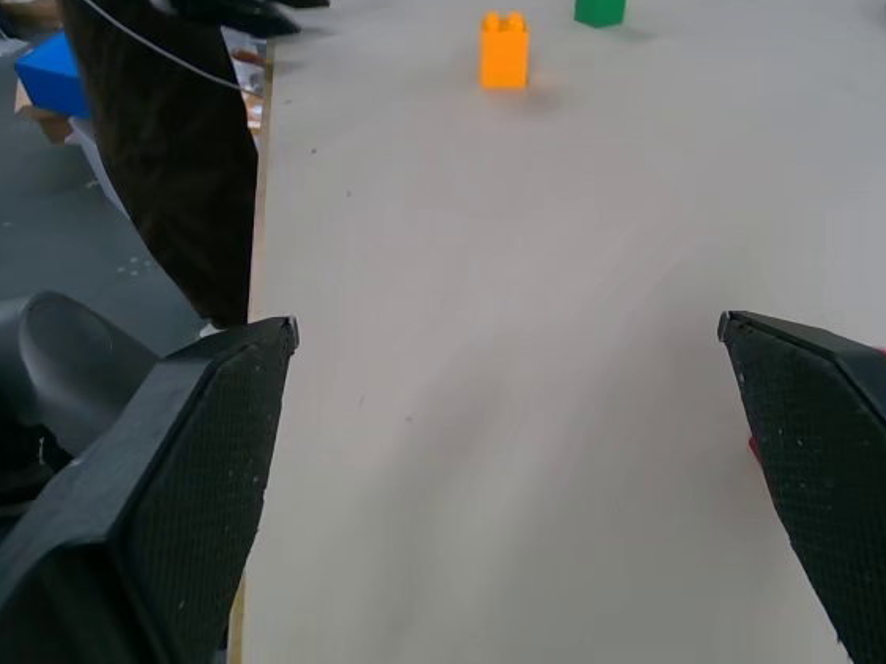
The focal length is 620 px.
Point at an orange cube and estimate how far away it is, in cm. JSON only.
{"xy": [502, 33], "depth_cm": 39.5}
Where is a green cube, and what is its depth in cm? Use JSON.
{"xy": [599, 5], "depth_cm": 51.5}
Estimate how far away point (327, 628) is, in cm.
15.4
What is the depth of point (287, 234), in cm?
28.7
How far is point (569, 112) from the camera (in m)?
0.393
